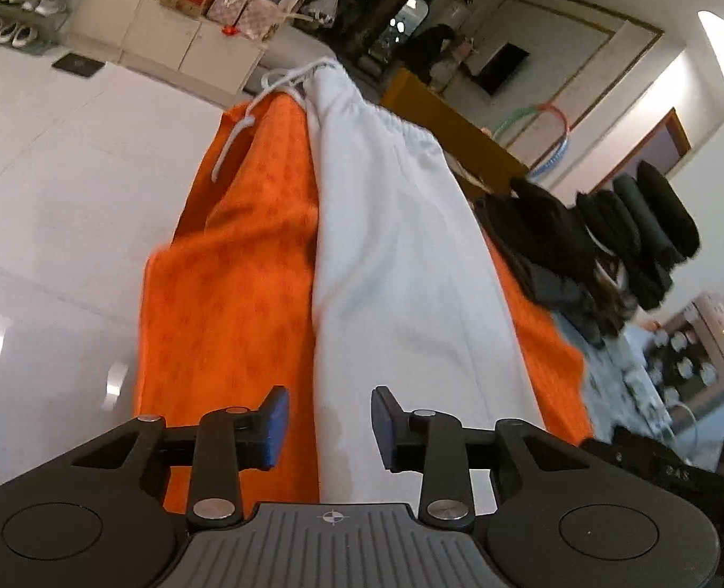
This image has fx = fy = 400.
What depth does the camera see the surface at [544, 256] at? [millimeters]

638 mm

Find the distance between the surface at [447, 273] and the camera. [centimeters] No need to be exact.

40 cm

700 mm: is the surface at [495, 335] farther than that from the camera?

No

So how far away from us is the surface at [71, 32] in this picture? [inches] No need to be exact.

58 in

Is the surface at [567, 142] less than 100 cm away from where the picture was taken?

No

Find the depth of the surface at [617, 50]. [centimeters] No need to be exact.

236 cm

